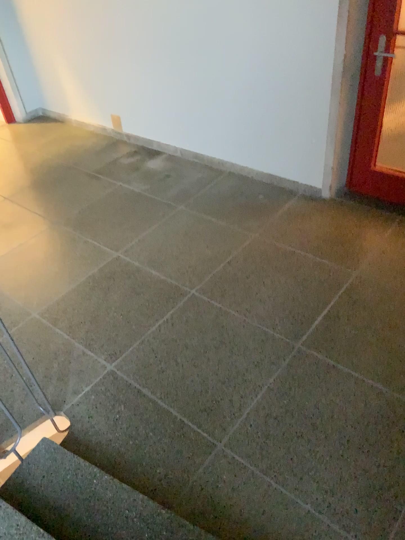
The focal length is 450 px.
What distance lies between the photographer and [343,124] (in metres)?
3.01

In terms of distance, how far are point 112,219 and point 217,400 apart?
180cm

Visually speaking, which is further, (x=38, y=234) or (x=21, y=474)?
(x=38, y=234)

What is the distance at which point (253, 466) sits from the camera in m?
1.88

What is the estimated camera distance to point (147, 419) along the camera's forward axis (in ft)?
6.90

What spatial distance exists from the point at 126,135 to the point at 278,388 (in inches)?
124

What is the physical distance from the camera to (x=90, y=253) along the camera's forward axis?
10.3 feet

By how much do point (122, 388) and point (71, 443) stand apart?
0.34 metres

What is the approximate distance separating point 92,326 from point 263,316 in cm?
98

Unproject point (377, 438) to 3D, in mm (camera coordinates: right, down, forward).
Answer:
(754, 748, 1927)

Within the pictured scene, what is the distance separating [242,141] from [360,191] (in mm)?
991

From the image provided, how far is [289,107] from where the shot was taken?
3123mm

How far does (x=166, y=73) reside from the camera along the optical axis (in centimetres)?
368

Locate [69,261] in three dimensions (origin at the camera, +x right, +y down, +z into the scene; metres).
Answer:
(-0.91, -0.02, 3.09)

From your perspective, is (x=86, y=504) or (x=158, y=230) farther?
(x=158, y=230)

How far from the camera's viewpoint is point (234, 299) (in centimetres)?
265

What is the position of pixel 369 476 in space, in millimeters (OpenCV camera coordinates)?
(675, 857, 1812)

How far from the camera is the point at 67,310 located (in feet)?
8.95

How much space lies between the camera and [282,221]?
3.19m

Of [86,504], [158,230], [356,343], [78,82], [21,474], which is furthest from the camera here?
[78,82]

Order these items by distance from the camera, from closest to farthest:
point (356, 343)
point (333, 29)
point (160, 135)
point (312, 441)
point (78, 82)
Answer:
1. point (312, 441)
2. point (356, 343)
3. point (333, 29)
4. point (160, 135)
5. point (78, 82)

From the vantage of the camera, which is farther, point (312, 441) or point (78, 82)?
point (78, 82)

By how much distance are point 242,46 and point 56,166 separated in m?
2.07
